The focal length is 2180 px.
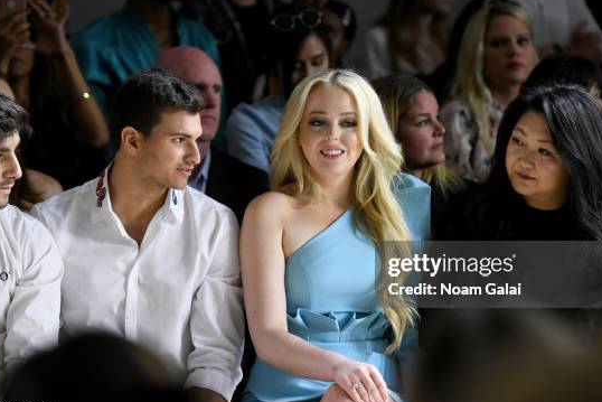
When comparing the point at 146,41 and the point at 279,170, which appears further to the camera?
the point at 146,41

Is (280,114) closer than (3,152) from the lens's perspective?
No

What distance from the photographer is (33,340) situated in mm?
3903

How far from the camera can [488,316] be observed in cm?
248

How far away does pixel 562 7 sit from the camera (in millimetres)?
7127

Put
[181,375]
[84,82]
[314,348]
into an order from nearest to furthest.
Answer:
[181,375] → [314,348] → [84,82]

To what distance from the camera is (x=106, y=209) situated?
167 inches

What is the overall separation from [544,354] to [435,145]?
3.45 metres

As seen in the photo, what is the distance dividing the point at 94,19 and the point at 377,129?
2.56 m

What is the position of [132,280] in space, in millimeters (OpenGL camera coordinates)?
(-323, -152, -4186)

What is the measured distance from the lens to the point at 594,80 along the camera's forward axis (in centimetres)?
548

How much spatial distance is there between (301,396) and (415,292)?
44 cm

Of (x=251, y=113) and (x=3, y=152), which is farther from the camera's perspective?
(x=251, y=113)

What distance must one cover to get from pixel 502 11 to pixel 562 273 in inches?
80.9

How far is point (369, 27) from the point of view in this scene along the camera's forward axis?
727 centimetres

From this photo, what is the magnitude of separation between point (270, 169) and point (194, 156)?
38cm

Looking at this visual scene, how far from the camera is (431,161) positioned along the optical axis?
5.20 m

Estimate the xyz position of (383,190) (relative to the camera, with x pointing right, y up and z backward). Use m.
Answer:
(0.17, 0.02, -4.41)

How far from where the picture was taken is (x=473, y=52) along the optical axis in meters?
6.27

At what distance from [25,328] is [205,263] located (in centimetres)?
46

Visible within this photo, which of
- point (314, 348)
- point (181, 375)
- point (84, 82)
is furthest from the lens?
point (84, 82)

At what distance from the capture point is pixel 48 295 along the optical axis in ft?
13.2

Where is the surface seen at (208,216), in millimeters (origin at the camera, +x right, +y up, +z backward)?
(-183, -31, -4321)
